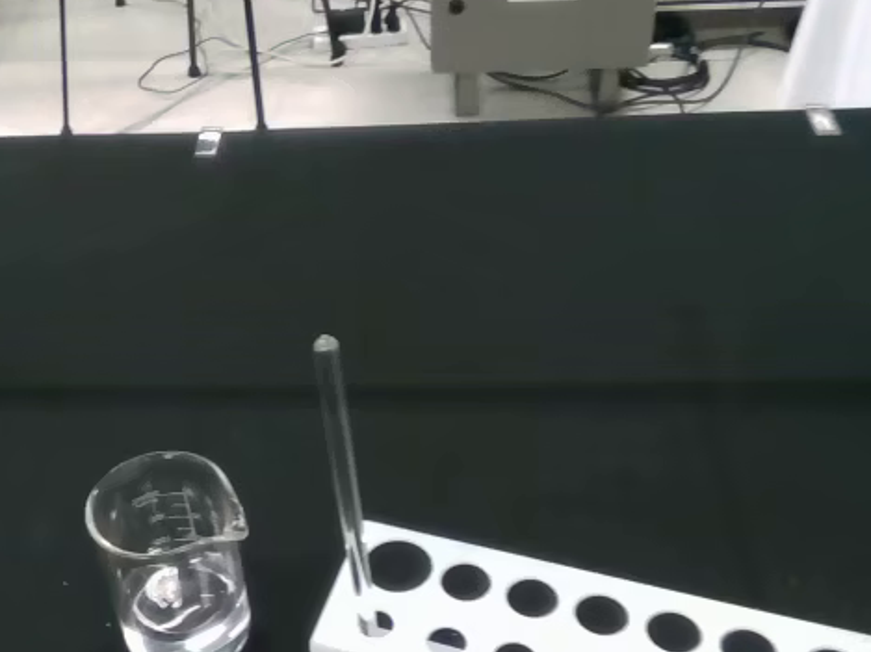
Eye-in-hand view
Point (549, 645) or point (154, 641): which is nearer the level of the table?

Point (154, 641) is lower.

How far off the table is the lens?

The camera is at 47.7 centimeters.

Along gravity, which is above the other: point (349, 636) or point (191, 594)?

Point (349, 636) is higher.

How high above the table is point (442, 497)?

Its height is 0.0 centimeters.

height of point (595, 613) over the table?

Its height is 7.8 centimeters.

